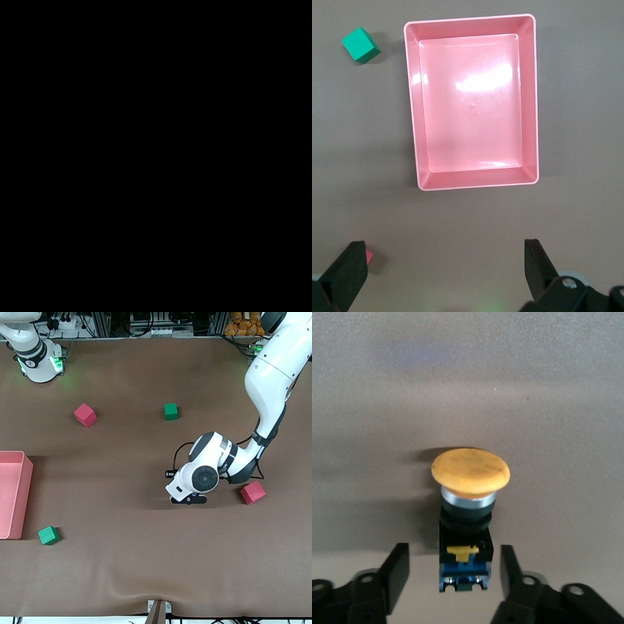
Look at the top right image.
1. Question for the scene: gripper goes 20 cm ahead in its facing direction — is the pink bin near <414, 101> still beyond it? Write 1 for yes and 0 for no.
1
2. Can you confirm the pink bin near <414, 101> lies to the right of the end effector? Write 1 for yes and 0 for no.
0
